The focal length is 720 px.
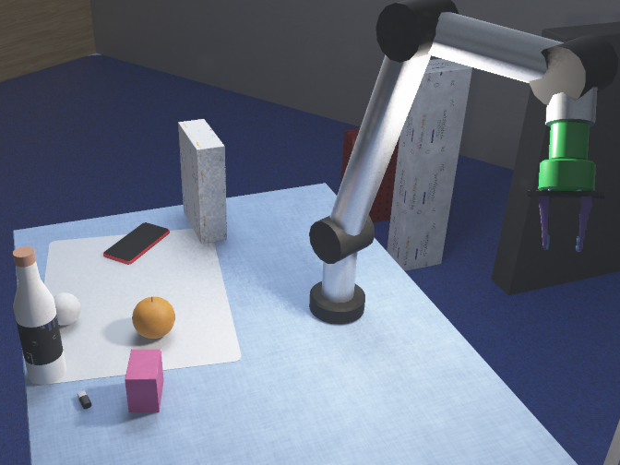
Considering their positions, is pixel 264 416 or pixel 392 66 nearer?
pixel 392 66

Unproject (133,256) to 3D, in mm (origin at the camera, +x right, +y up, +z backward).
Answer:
(-356, -48, -1426)

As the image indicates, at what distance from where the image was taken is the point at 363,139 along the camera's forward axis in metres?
1.083

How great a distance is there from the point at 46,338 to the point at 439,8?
0.743 m

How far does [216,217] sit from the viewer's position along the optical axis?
4.828 ft

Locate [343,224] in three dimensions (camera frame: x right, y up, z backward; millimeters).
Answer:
(55, 13, -1186)

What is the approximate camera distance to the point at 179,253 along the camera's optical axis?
145.7 cm

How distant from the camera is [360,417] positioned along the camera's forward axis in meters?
1.089

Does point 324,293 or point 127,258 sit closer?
point 324,293

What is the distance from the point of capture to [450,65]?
2.698 m

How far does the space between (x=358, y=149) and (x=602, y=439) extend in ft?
5.473

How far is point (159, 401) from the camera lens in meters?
1.074

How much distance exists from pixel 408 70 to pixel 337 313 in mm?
464

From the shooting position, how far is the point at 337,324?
1.279m

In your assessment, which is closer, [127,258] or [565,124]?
[565,124]

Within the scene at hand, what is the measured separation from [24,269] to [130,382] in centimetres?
22.6

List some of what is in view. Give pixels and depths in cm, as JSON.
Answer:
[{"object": "ball", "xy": [66, 308], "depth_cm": 121.1}, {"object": "box", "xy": [203, 180], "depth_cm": 141.7}, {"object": "phone", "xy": [136, 243], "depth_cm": 146.8}]

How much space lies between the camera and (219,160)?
4.626ft
